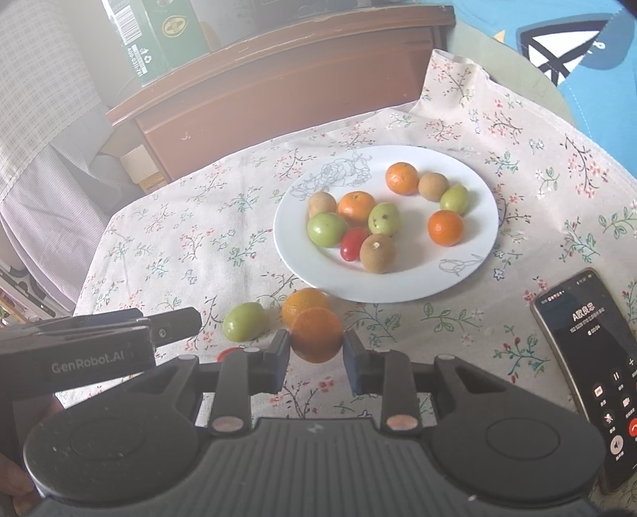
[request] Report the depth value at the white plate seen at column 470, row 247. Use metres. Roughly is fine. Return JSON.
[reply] {"estimate_m": 0.21}
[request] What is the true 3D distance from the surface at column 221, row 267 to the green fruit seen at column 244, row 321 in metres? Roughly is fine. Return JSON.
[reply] {"estimate_m": 0.09}
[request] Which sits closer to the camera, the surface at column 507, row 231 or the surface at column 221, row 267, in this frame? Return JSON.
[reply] {"estimate": "surface at column 507, row 231"}
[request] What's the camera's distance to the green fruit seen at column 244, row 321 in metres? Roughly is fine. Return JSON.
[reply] {"estimate_m": 0.21}
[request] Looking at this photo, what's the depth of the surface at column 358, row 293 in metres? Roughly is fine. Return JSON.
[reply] {"estimate_m": 0.21}
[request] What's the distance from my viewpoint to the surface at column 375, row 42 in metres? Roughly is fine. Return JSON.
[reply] {"estimate_m": 0.29}
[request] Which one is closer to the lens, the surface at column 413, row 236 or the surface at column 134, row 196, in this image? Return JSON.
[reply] {"estimate": "surface at column 413, row 236"}
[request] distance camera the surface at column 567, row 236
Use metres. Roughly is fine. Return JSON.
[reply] {"estimate_m": 0.19}
